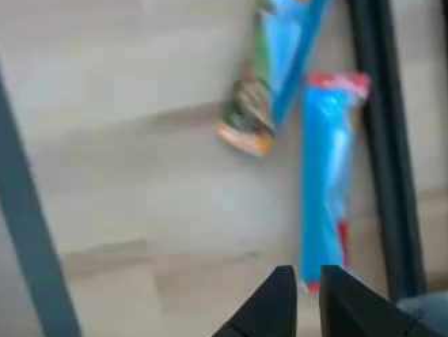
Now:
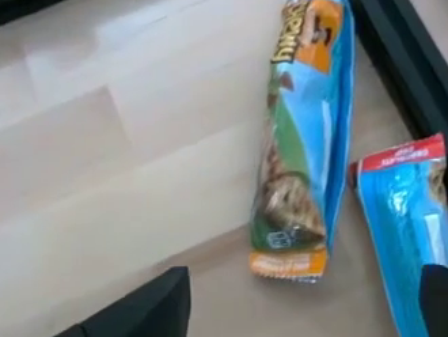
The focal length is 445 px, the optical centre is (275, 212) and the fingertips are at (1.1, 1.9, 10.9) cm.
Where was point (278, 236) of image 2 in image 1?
[240, 119]
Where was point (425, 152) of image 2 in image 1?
[353, 85]
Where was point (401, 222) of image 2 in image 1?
[323, 131]
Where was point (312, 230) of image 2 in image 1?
[264, 122]
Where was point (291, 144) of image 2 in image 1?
[263, 58]
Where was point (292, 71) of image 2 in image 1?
out of view
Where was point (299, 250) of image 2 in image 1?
[252, 132]
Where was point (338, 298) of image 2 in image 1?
[271, 167]
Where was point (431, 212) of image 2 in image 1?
[343, 131]
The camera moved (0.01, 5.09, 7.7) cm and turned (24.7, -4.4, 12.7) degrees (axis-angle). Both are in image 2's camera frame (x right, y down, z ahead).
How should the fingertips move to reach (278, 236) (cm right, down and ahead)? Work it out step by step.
In image 1: (240, 119)
Lens distortion: small
Without the rotation = (240, 119) rotated by (-24.7, 4.4, -12.7) degrees = (276, 319)
Shift in y = 319 - 236 = 83 px
Pixels from centre = 319 - 212 = 107 px
Depth = (focal length * move down - pixels from centre * move ahead) / shift = (445 * 5.09 - 107 * 7.7) / 83 = (2265.05 - 823.9) / 83 = 1441.15 / 83 = 17.4 cm
Right of the camera = (x - centre x) * depth / focal length = (278 - 275) * 17.4 / 445 = 0.1 cm
Down from the camera = (y - centre y) * depth / focal length = (236 - 212) * 17.4 / 445 = 0.9 cm
From the fingertips = (right, down, depth) - fingertips = (0.1, 0.9, 17.4) - (1.1, 1.9, 10.9) = (-1.0, -1.0, 6.5) cm
Is that point where the fingertips would close? no
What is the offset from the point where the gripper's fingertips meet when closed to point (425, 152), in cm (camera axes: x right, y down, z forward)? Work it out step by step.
In image 1: (353, 85)
Lens distortion: small
Without the rotation = (353, 85) rotated by (-24.7, 4.4, -12.7) degrees = (377, 261)
Shift in y = 261 - 152 = 109 px
Pixels from centre = 261 - 212 = 49 px
Depth = (focal length * move down - pixels from centre * move ahead) / shift = (445 * 5.09 - 49 * 7.7) / 109 = (2265.05 - 377.3) / 109 = 1887.75 / 109 = 17.3 cm
Right of the camera = (x - centre x) * depth / focal length = (425 - 275) * 17.3 / 445 = 5.8 cm
Down from the camera = (y - centre y) * depth / focal length = (152 - 212) * 17.3 / 445 = -2.3 cm
From the fingertips = (right, down, depth) - fingertips = (5.8, -2.3, 17.3) - (1.1, 1.9, 10.9) = (4.7, -4.2, 6.4) cm
Is that point where the fingertips would close? no
